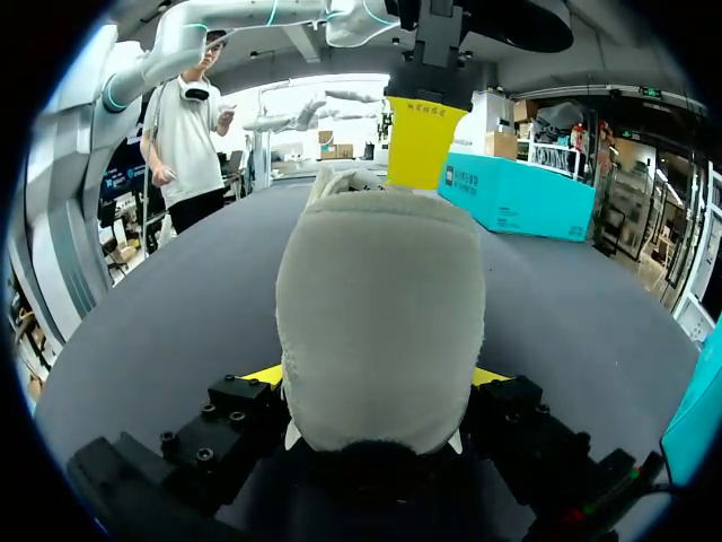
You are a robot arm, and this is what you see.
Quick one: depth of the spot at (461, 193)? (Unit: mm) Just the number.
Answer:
519
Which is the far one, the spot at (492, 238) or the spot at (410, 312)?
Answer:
spot at (492, 238)
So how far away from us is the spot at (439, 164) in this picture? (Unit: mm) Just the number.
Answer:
81
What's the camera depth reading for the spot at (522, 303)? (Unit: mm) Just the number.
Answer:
212
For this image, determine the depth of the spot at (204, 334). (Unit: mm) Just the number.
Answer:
160
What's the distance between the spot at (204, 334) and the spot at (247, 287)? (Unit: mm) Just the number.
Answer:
76
